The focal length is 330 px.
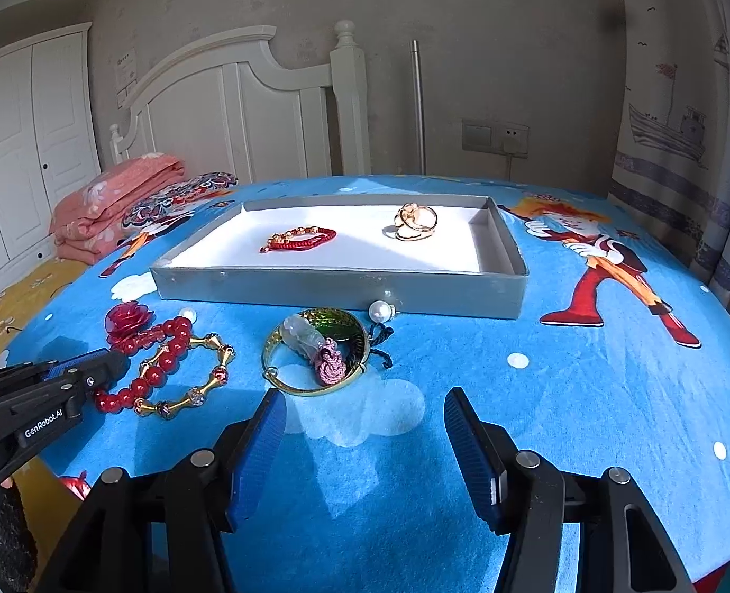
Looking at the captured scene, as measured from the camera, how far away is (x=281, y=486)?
4.51 inches

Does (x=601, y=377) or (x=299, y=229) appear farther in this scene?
(x=299, y=229)

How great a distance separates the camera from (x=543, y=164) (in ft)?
2.318

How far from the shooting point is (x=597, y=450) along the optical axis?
108mm

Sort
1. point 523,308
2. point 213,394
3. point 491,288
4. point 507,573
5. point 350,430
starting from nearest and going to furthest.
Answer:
point 507,573 → point 350,430 → point 213,394 → point 491,288 → point 523,308

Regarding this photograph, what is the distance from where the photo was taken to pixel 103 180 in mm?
859

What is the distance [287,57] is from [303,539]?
1.132 m

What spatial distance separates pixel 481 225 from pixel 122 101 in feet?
6.482

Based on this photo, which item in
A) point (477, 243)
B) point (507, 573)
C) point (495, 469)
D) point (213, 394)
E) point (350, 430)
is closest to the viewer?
point (507, 573)

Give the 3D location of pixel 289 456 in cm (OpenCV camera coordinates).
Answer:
(-3.3, 6.9, 12.7)

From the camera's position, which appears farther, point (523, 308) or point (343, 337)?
point (523, 308)

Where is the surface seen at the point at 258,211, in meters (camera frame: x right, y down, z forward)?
(-0.128, -0.103, 0.372)

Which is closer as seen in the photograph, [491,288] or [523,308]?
[491,288]

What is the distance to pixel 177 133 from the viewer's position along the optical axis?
108.3 centimetres

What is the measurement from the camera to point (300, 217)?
0.359 metres

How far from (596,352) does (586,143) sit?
0.756 meters

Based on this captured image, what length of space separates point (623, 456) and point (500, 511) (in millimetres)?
103

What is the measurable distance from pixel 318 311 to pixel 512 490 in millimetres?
149

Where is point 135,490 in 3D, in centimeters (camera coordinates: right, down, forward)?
(-5.8, 4.7, 5.6)

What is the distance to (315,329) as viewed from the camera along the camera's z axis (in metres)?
0.174

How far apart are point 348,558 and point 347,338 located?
0.113 m

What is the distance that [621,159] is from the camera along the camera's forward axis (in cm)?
43.4

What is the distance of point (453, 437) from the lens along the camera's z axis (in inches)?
3.85
